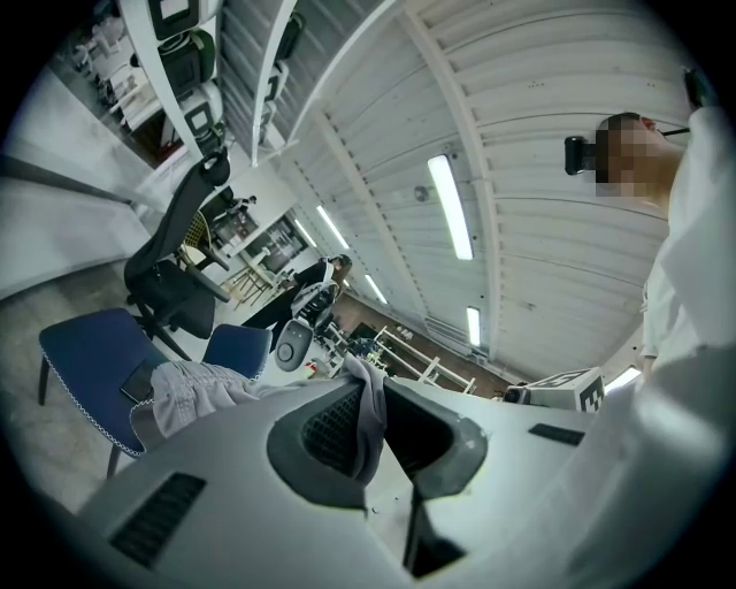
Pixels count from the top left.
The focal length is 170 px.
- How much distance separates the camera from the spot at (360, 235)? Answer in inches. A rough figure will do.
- 160 inches.
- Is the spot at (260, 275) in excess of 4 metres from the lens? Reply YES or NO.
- NO.
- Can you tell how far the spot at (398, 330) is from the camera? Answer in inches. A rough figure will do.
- 189 inches.
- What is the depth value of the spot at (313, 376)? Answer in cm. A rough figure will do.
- 248 centimetres.
